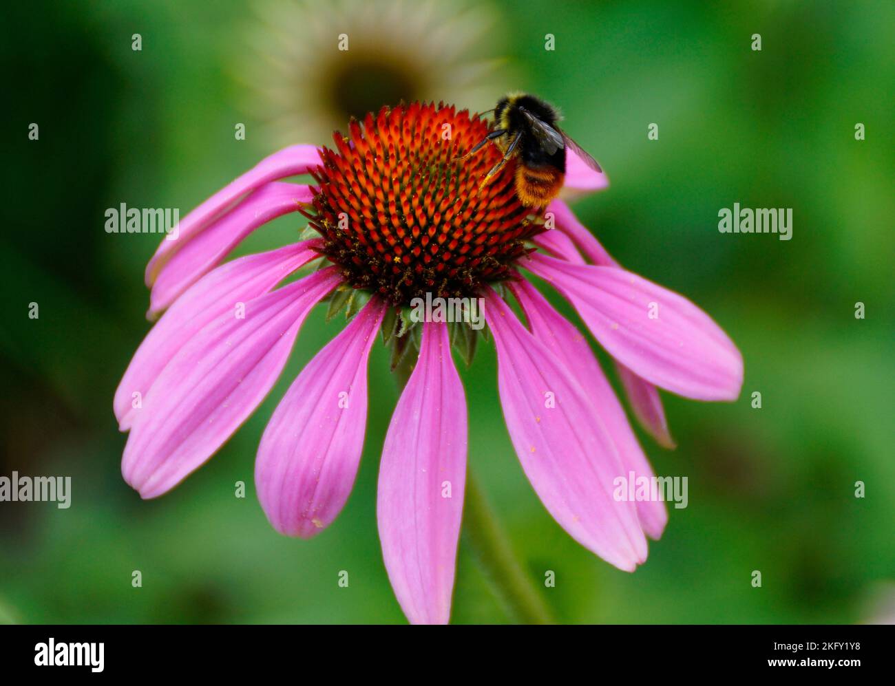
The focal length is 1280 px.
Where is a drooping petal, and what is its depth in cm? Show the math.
Location: (424, 481)
Edge pixels: (416, 620), (432, 323)
Apparent size = sqrt((432 - 416)**2 + (620 - 323)**2) = 297 px
Physical size ~ 3.8 cm
Depth = focal length * physical size / apparent size = 1280 * 3.8 / 297 = 16.4 cm
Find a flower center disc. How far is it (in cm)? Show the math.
Location: (418, 205)
Edge pixels: (319, 167), (525, 250)
Apparent size = sqrt((525 - 319)**2 + (250 - 167)**2) = 222 px
Physical size ~ 3.1 cm
Depth = focal length * physical size / apparent size = 1280 * 3.1 / 222 = 17.9 cm
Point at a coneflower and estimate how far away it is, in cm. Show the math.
Location: (374, 277)
Edge pixels: (151, 313), (736, 389)
Apparent size = sqrt((736 - 151)**2 + (389 - 313)**2) = 590 px
Physical size ~ 8.1 cm
Depth = focal length * physical size / apparent size = 1280 * 8.1 / 590 = 17.6 cm
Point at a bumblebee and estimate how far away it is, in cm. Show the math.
Location: (531, 146)
Edge pixels: (507, 95), (555, 197)
Apparent size = sqrt((555 - 507)**2 + (197 - 95)**2) = 113 px
Physical size ~ 1.6 cm
Depth = focal length * physical size / apparent size = 1280 * 1.6 / 113 = 18.1 cm
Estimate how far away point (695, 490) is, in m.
0.241
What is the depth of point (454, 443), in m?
0.166
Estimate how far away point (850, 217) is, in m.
0.239
